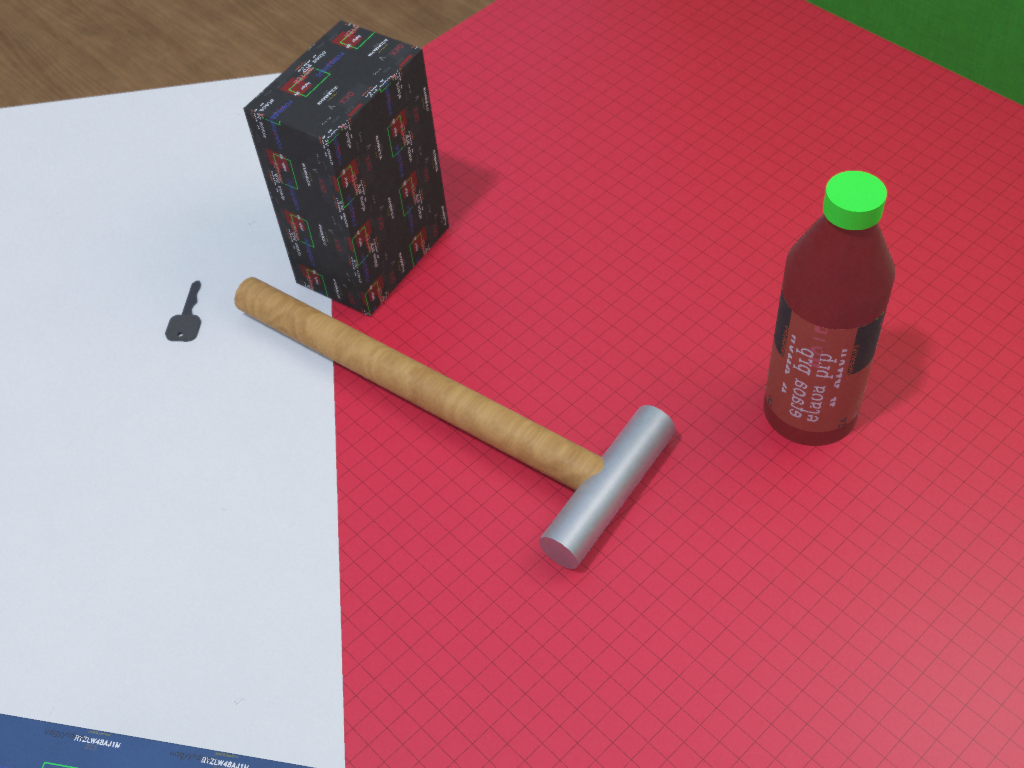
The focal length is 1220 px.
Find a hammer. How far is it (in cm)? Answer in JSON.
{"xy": [484, 419], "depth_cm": 74.7}
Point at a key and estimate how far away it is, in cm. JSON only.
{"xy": [186, 319], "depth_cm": 84.2}
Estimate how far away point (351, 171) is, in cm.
74.6
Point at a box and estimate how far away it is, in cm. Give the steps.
Location: (352, 164)
Edge pixels: (320, 38), (396, 286)
Apparent size = sqrt((396 - 320)**2 + (286 - 38)**2) = 259 px
Physical size ~ 17.3 cm
Distance from the camera = focal length * physical size / apparent size = 1220 * 17.3 / 259 = 81.5 cm
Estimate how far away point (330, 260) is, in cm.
81.0
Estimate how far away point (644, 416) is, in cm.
73.7
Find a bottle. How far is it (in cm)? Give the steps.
Location: (830, 315)
Edge pixels: (780, 294), (883, 321)
Apparent size = sqrt((883 - 780)**2 + (321 - 294)**2) = 106 px
Physical size ~ 5.7 cm
Distance from the camera = focal length * physical size / apparent size = 1220 * 5.7 / 106 = 65.6 cm
